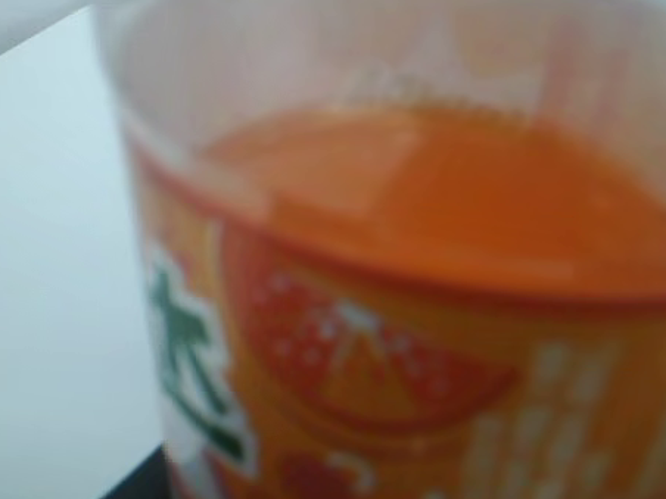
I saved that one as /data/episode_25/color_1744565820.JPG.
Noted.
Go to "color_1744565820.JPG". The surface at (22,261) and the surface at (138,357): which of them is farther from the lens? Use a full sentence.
Between the surface at (22,261) and the surface at (138,357), the object deeper in the scene is the surface at (22,261).
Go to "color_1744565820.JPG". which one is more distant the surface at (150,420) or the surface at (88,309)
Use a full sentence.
Of the surface at (150,420) and the surface at (88,309), the camera is farther from the surface at (88,309).
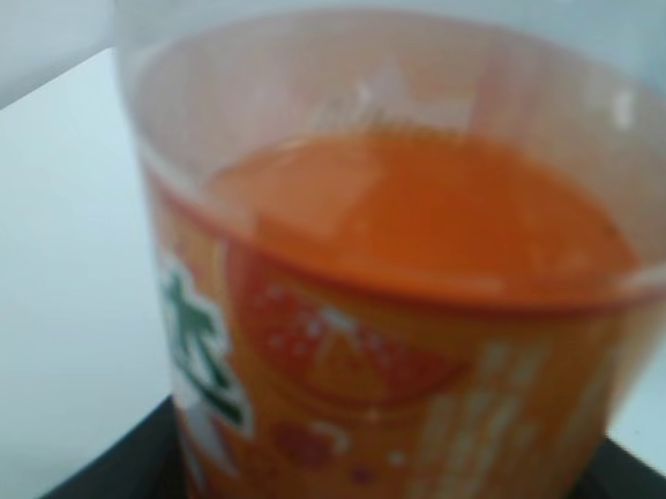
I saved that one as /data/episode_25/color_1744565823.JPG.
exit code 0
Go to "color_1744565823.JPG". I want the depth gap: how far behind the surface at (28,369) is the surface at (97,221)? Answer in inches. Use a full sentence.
The surface at (97,221) is farther from the camera than the surface at (28,369) by 3.2 inches.
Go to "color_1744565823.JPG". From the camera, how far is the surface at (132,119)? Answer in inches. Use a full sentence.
From the lens, the surface at (132,119) is about 15.9 inches away.
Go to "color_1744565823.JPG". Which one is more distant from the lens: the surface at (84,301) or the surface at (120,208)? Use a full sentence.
Between the surface at (84,301) and the surface at (120,208), the greater distance from the camera belongs to the surface at (120,208).
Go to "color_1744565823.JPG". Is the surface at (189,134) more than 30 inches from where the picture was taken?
no
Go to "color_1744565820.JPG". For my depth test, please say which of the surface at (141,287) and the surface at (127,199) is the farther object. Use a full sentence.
Checking the surface at (141,287) against the surface at (127,199), the farther from the camera turns out to be the surface at (127,199).
